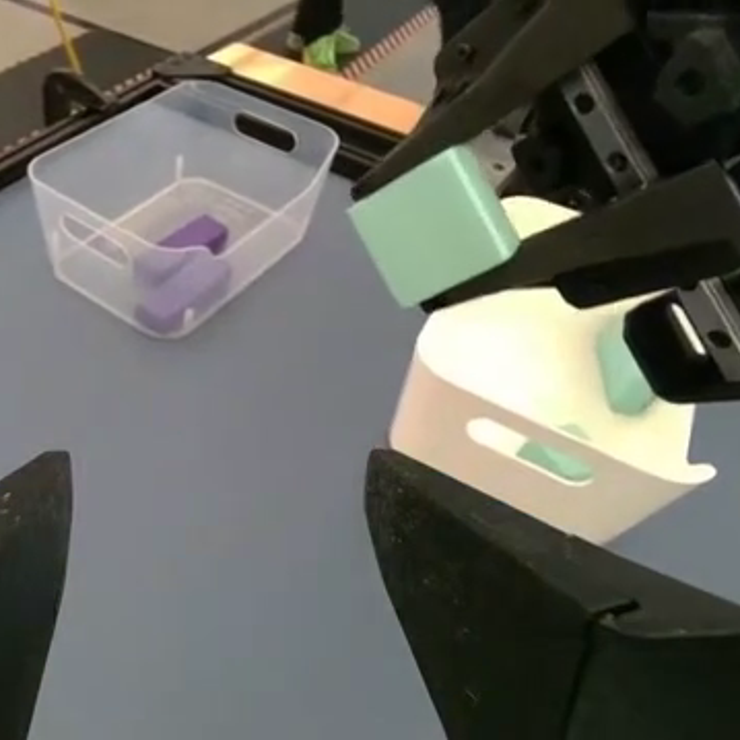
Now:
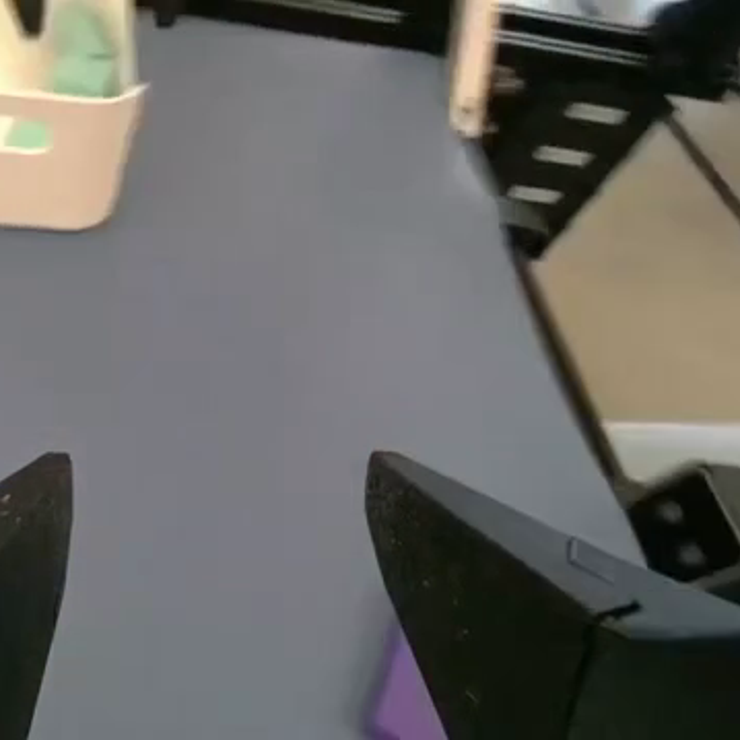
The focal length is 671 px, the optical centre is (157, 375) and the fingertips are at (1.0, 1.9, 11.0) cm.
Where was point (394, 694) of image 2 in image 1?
out of view
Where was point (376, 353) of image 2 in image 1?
out of view
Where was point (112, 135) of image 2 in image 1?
[658, 500]
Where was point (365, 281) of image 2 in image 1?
out of view
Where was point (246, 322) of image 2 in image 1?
out of view
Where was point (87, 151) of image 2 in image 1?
[622, 502]
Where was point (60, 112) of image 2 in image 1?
[613, 467]
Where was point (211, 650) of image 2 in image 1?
out of view
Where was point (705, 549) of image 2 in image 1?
out of view
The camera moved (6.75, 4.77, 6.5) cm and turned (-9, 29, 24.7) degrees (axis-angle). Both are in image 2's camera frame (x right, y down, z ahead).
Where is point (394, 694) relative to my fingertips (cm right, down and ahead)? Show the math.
Match in image 1: out of view, so can't triangulate
Depth by eye ≈ 22.2 cm
Right of the camera ≈ 7.9 cm
Down from the camera ≈ 10.7 cm
From the fingertips = (right, down, depth) - fingertips = (7.9, 10.7, 22.2) - (1.0, 1.9, 11.0) = (6.9, 8.8, 11.2) cm
Between the fingers? no
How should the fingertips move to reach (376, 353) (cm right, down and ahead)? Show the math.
Match in image 1: out of view, so can't triangulate
Depth by eye ≈ 31.9 cm
Right of the camera = (x - centre x) · depth / focal length = (376 - 157) · 31.9 / 671 = 10.4 cm
Down from the camera = (y - centre y) · depth / focal length = (353 - 375) · 31.9 / 671 = -1.0 cm
From the fingertips = (right, down, depth) - fingertips = (10.4, -1.0, 31.9) - (1.0, 1.9, 11.0) = (9.4, -2.9, 20.9) cm
Between the fingers? no
